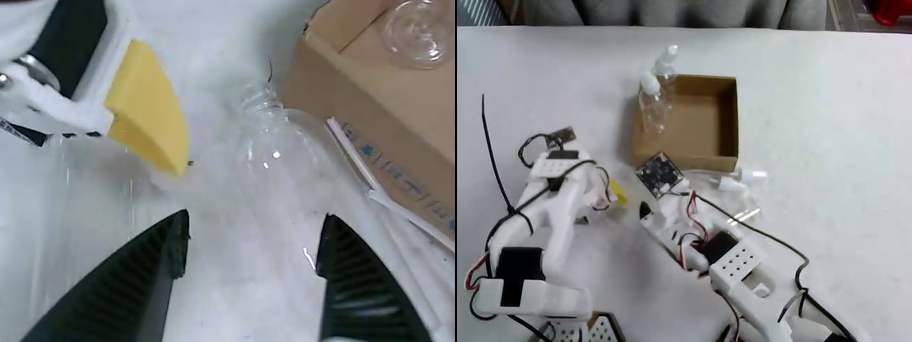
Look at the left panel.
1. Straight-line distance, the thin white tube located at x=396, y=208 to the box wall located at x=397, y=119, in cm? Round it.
5
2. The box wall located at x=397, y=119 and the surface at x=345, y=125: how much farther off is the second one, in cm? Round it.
3
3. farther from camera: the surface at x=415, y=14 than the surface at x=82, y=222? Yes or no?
Yes
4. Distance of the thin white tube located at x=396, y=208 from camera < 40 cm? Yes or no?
Yes
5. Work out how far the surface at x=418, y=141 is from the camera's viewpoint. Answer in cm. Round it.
14
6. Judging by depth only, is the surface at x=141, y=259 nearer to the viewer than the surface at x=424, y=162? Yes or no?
Yes
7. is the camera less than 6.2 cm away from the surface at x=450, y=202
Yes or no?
No
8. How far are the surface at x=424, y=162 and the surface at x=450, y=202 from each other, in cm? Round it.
2
